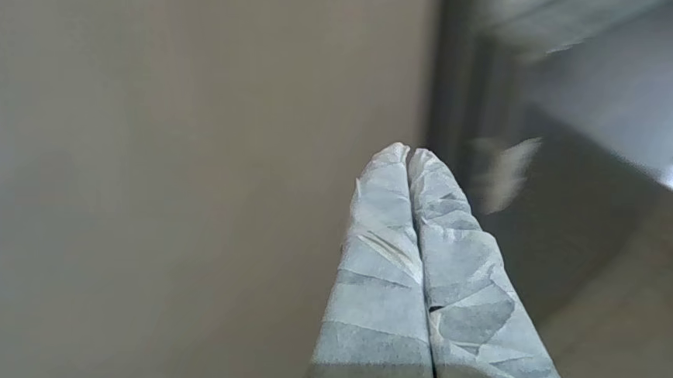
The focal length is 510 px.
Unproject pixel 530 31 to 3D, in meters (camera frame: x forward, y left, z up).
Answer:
(0.436, -0.172, 0.140)

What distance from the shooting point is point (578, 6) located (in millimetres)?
460

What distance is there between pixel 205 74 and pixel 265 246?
19.3cm

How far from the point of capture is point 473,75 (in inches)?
18.37

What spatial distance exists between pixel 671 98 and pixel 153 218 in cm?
65.5

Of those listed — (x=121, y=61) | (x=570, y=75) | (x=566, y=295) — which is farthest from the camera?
(x=566, y=295)

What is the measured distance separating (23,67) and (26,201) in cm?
9.0

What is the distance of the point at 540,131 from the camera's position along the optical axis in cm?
47.4

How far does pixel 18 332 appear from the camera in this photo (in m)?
0.38

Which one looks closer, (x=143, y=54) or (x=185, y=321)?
(x=143, y=54)

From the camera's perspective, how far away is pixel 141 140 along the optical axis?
0.34 meters

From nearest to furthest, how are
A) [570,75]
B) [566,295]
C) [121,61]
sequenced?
[121,61] → [570,75] → [566,295]

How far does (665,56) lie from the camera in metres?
0.55

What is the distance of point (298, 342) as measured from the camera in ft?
2.05

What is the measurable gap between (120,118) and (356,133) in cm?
20.7

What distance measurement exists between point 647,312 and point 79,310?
1.11m

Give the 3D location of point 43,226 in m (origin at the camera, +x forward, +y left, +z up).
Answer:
(0.338, 0.191, -0.025)

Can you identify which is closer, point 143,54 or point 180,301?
point 143,54

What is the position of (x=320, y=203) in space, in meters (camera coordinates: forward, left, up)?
(0.491, 0.014, -0.013)

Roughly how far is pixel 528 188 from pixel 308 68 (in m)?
0.29

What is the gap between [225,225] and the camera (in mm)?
434

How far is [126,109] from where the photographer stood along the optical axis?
1.054 ft

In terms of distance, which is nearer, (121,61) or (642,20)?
(121,61)
